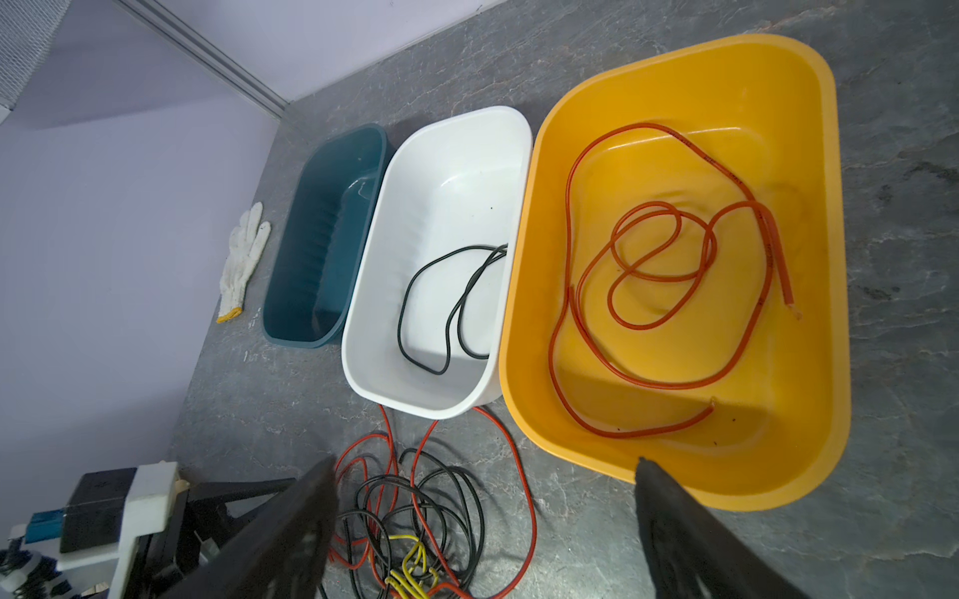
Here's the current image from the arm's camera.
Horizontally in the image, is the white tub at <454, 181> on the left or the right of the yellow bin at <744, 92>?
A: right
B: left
B

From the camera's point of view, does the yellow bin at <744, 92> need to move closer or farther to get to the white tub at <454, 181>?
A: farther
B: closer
A

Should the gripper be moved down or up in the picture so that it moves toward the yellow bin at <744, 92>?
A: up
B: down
A

